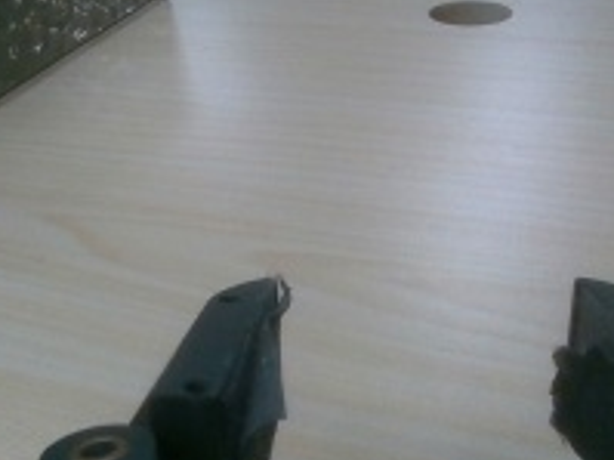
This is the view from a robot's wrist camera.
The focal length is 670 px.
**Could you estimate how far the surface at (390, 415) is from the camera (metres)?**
0.175m.

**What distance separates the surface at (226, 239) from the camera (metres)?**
0.249m.

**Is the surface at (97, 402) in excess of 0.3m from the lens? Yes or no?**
No.

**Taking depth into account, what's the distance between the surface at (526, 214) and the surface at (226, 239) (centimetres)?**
11.1cm.

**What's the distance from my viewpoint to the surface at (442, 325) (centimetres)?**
20.1cm.

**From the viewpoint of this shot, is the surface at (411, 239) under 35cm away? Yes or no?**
Yes.

